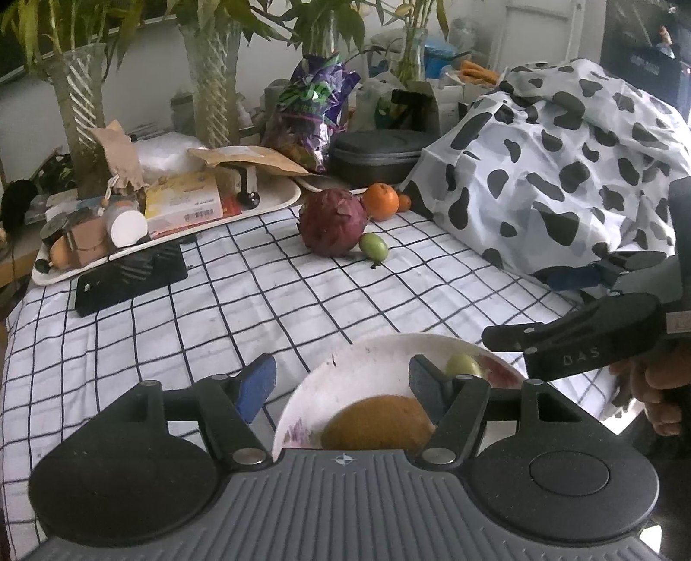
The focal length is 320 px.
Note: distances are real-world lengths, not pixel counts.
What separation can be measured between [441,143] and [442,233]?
152 mm

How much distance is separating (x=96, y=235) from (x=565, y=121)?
0.82 m

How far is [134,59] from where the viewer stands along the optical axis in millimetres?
624

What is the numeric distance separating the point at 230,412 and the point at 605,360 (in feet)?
0.56

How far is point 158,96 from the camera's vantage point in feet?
2.37

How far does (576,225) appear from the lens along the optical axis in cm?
32.8

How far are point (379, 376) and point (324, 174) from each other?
1.182 ft

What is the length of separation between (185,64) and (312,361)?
38.12 inches

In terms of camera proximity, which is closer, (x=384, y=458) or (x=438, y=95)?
(x=384, y=458)

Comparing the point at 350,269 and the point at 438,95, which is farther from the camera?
the point at 438,95

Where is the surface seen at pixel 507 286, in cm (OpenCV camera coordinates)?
(20.2, 0.0, 35.9)

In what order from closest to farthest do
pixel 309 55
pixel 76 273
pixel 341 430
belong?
pixel 341 430
pixel 76 273
pixel 309 55

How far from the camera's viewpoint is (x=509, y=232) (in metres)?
0.39

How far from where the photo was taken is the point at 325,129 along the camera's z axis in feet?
1.57

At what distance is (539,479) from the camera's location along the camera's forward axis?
46 mm

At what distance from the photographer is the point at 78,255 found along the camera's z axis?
294 mm

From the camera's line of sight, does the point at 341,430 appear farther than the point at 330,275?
No

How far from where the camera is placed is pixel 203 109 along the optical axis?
44.0 centimetres

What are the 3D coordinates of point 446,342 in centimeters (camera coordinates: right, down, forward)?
(8.5, 4.5, 24.9)

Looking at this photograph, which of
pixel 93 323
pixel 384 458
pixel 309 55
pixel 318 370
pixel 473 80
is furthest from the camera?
pixel 473 80

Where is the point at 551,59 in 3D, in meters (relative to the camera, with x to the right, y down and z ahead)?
(0.757, -0.826, 0.754)

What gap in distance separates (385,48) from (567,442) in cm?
123.0

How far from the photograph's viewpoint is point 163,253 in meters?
0.35
